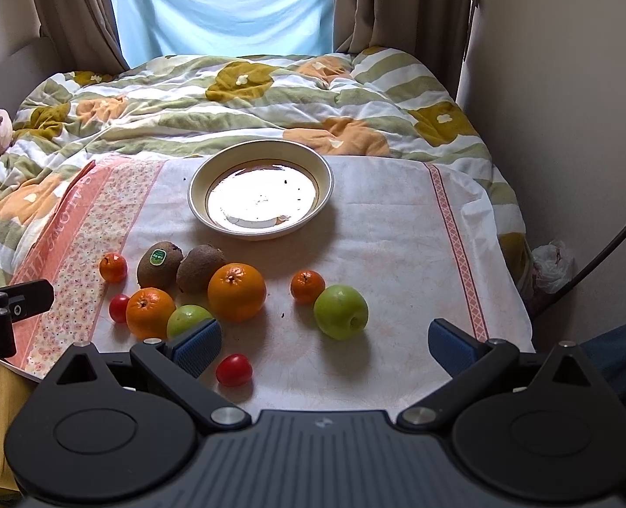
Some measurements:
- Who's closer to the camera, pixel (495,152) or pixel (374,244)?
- Pixel (374,244).
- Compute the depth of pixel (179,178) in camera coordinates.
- 49.1 cm.
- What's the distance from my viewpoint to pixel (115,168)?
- 51.4 cm.
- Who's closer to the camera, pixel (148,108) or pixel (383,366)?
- Pixel (383,366).
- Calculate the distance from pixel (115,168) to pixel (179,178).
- 15.9 cm.
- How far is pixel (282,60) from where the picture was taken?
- 121.0 cm.
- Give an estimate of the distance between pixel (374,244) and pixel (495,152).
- 98.3 cm.
